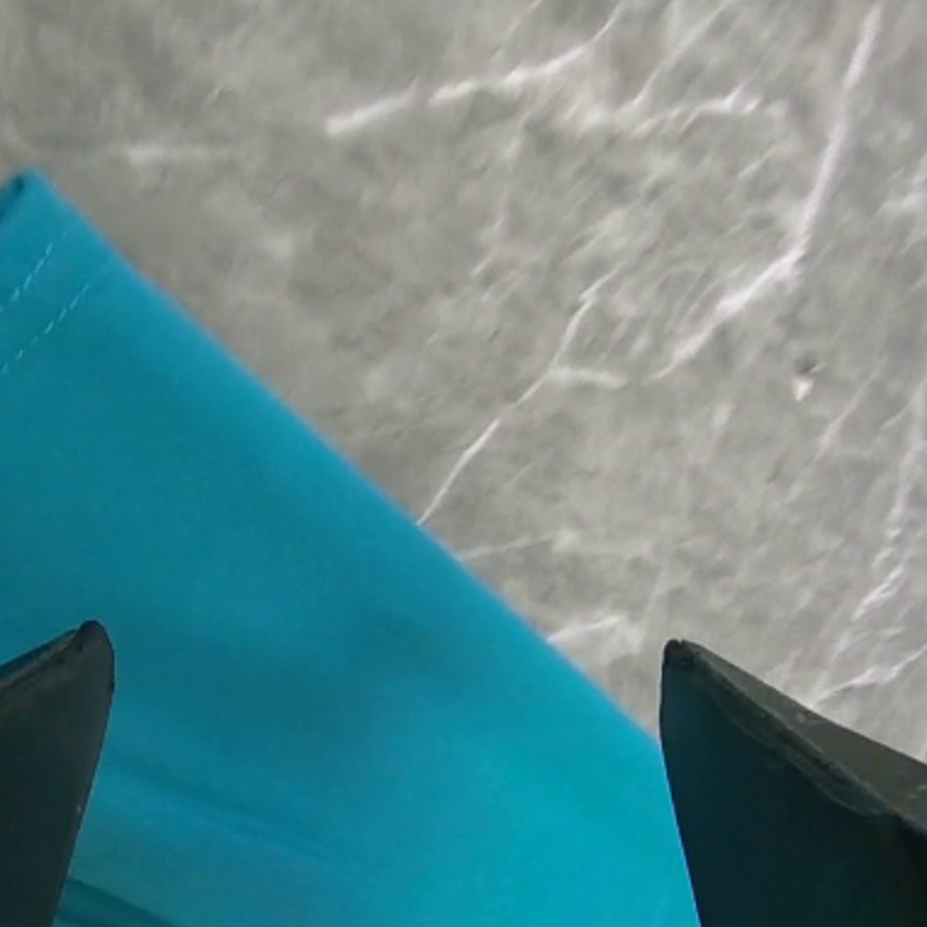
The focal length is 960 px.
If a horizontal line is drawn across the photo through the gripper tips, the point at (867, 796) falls below it.
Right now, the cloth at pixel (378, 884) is 104 millimetres from the gripper tips.
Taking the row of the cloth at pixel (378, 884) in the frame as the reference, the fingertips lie above it.
